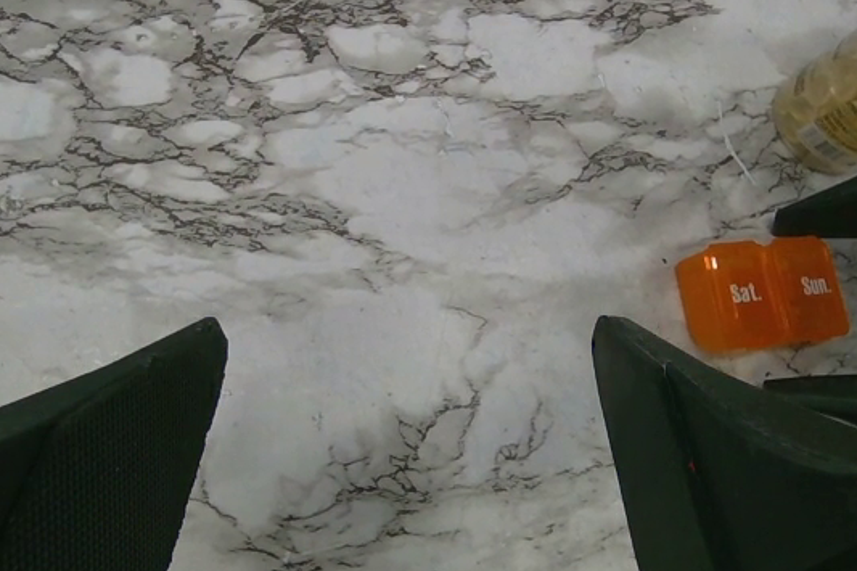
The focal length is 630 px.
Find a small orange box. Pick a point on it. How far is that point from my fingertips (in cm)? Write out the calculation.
Where the fingertips would meet: pixel (409, 331), depth ≈ 14.9 cm
Small orange box: pixel (750, 296), depth ≈ 22.9 cm
Ahead = object depth - fingertip depth = 22.9 - 14.9 = 8.0 cm
Right of the fingertips ≈ 12.1 cm
Down from the fingertips ≈ -0.2 cm
Distance = sqrt(ahead^2 + right^2 + down^2) = sqrt(8.0^2 + 12.1^2 + (-0.2)^2) = 14.5 cm
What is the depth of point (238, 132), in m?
0.231
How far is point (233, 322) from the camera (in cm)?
21.2
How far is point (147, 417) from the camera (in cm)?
10.8
